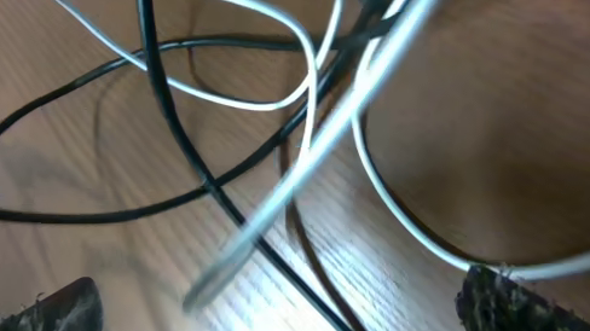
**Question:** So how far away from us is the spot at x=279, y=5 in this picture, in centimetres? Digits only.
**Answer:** 18.3

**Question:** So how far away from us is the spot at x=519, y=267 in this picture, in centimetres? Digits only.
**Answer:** 13.9

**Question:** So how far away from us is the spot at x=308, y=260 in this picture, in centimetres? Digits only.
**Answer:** 16.9

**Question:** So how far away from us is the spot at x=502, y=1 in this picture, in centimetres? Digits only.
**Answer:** 14.6

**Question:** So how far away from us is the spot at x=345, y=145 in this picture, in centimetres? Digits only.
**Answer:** 16.6

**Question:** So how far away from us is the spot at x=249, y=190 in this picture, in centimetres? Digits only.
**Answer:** 18.3

